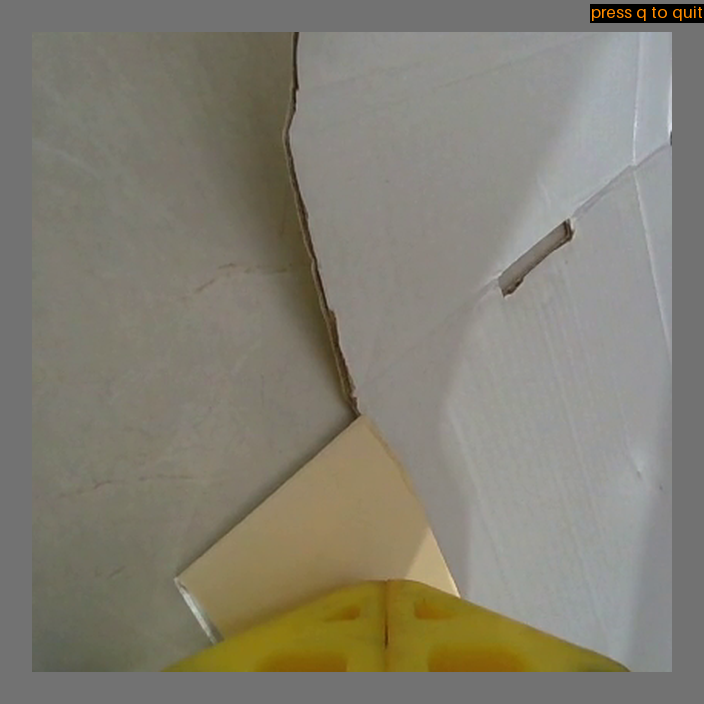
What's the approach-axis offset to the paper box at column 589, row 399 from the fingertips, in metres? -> 0.086 m.
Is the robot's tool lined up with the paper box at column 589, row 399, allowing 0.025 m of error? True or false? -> False.
